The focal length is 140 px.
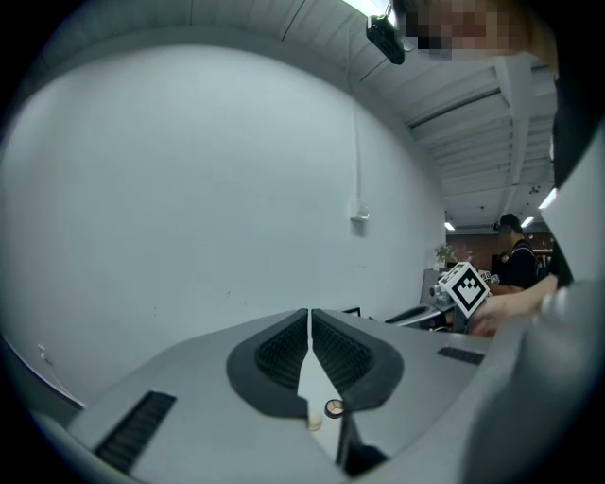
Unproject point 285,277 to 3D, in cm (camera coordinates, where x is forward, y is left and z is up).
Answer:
(49.8, 6.9, -12.9)

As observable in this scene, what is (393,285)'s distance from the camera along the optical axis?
0.819m

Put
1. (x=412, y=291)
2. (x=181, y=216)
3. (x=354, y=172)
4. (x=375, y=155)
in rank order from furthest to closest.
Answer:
(x=412, y=291) → (x=375, y=155) → (x=354, y=172) → (x=181, y=216)

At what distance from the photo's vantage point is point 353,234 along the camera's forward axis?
2.124 ft

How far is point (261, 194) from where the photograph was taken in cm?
46.1

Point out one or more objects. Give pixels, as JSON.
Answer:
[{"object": "compact", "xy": [333, 409]}]

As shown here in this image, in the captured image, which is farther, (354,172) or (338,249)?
(354,172)

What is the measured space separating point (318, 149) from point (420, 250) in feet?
3.750

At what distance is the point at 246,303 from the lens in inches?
17.06

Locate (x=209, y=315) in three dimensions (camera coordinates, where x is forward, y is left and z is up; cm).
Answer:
(37.7, 30.2, -23.6)

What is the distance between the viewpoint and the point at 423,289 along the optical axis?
1070mm

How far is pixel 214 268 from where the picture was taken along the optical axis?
393 millimetres

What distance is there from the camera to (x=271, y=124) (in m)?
0.470

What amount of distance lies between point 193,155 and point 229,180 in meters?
0.153

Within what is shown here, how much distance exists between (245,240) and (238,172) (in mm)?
230

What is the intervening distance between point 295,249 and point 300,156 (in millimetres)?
372

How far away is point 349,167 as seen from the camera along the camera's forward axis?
25.53 inches

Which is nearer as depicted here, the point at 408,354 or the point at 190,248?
the point at 408,354
